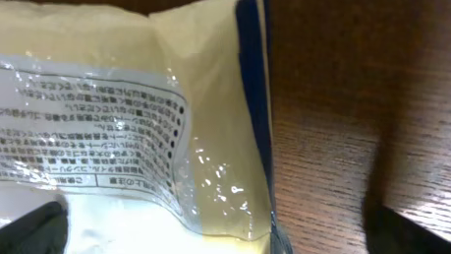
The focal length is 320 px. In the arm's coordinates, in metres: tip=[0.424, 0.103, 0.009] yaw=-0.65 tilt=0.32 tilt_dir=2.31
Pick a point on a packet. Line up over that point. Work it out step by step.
Packet: at (92, 103)
Where the gripper would land: (214, 220)
Gap right in the image ≈ -0.025 m
Gap up in the image ≈ 0.038 m
Image right, in the arm's axes = (cos(yaw), sin(yaw)) = (cos(-0.65), sin(-0.65)) = (0.796, -0.605)
Image up, in the arm's axes = (-sin(yaw), cos(yaw)) = (0.605, 0.796)
Move = gap right × image right + gap up × image up = -0.025 × (0.796, -0.605) + 0.038 × (0.605, 0.796) = (0.003, 0.045) m
New position = tip + move = (0.424, 0.103) + (0.003, 0.045) = (0.427, 0.148) m
Distance to move = √(0.003² + 0.045²) = 0.045 m
Lined up to begin with (within 0.02 m)? 0.045 ≥ 0.02, so no
